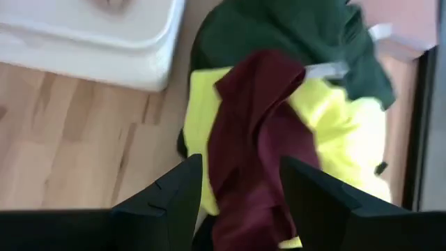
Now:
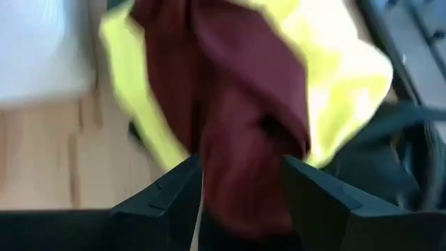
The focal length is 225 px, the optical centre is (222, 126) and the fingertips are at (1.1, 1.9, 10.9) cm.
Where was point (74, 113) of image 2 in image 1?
[142, 104]
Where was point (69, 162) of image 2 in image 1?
[126, 141]
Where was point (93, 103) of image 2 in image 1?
[158, 103]
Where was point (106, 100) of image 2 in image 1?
[168, 104]
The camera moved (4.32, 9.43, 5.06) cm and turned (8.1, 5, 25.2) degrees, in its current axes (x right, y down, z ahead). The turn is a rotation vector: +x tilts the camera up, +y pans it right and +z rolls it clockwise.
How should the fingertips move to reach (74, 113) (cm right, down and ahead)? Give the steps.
Same point in image 1: (142, 104)
Lens distortion: small
With the camera's turn undone = (142, 104) rotated by (-8.1, -5, -25.2) degrees = (124, 177)
Shift in y = 177 - 113 = 64 px
Pixels from centre = 177 - 126 = 51 px
Depth = (focal length * move down - pixels from centre * move ahead) / shift = (225 * 9.43 - 51 * 5.06) / 64 = (2121.75 - 258.06) / 64 = 1863.69 / 64 = 29.1 cm
Right of the camera: about -19.3 cm
Down from the camera: about -1.7 cm
Offset = (right, down, depth) - fingertips = (-19.3, -1.7, 29.1) - (1.1, 1.9, 10.9) = (-20.4, -3.6, 18.2) cm
Is that point where the fingertips would close? no
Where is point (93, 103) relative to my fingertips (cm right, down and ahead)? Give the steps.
Same point in image 1: (158, 103)
Lens distortion: small
With the camera's turn undone = (158, 103) rotated by (-8.1, -5, -25.2) degrees = (140, 168)
Shift in y = 168 - 103 = 65 px
Pixels from centre = 168 - 126 = 42 px
Depth = (focal length * move down - pixels from centre * move ahead) / shift = (225 * 9.43 - 42 * 5.06) / 65 = (2121.75 - 212.52) / 65 = 1909.23 / 65 = 29.4 cm
Right of the camera = (x - centre x) * depth / focal length = (93 - 222) * 29.4 / 225 = -16.9 cm
Down from the camera = (y - centre y) * depth / focal length = (103 - 126) * 29.4 / 225 = -3.0 cm
Offset = (right, down, depth) - fingertips = (-16.9, -3.0, 29.4) - (1.1, 1.9, 10.9) = (-18.0, -4.9, 18.5) cm
Is that point where the fingertips would close? no
